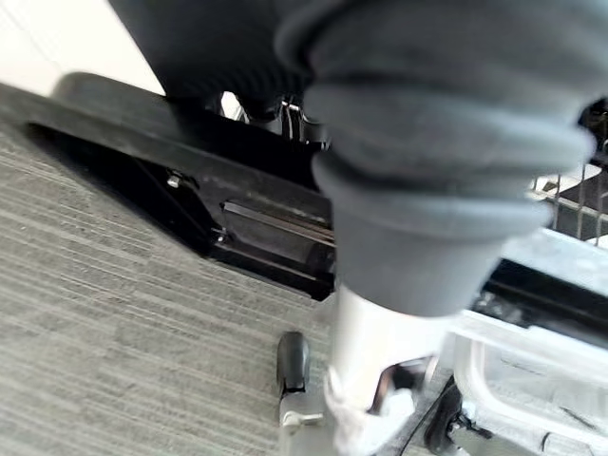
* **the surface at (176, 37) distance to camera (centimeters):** 6.0
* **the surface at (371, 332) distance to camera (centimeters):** 7.4
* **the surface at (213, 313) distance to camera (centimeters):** 64.0
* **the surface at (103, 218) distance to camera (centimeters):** 66.8
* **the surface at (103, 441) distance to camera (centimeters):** 58.2
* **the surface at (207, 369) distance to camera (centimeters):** 61.8
